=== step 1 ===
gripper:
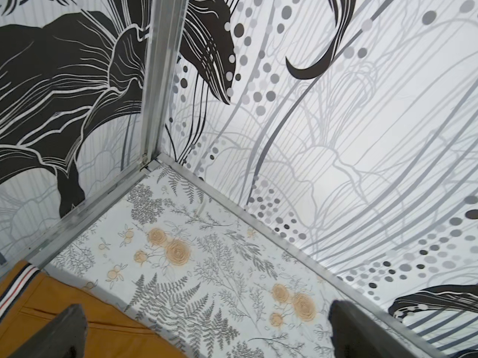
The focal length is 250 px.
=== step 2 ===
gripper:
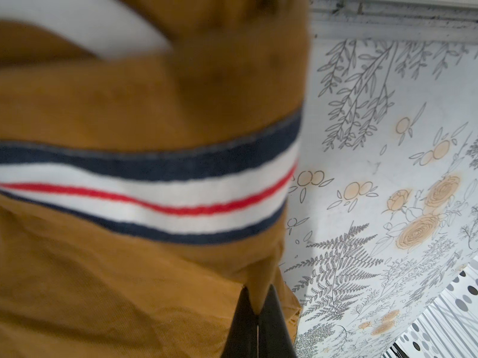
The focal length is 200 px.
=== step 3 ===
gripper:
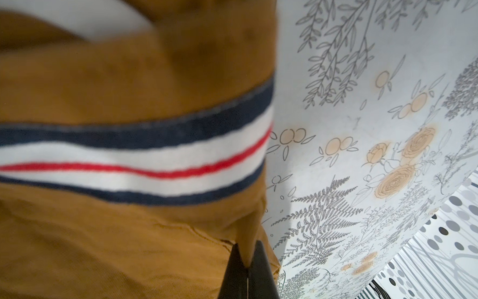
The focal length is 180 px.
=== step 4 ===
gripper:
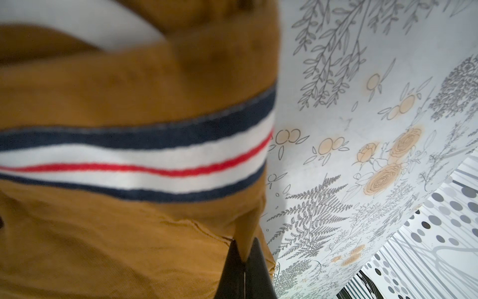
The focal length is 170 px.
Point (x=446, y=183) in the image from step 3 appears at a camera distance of 20.0cm.
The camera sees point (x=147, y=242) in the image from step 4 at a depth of 10.1cm.
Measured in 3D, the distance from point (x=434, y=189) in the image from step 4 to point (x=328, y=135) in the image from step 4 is 24.1cm.
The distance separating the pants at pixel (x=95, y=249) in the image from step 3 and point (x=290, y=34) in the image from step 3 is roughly 12.8cm.
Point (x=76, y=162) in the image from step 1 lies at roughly 33.7cm from the camera.
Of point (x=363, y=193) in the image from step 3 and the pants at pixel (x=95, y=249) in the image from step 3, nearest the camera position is the pants at pixel (x=95, y=249) in the image from step 3.
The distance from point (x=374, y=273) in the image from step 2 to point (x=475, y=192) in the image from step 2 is 10.7cm.
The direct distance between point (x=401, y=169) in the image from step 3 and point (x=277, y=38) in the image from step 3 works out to 16.4cm.
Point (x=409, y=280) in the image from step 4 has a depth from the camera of 31.7cm.
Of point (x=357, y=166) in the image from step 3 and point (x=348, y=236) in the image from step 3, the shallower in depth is point (x=357, y=166) in the image from step 3.
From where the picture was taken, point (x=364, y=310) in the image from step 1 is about 48.3cm away.
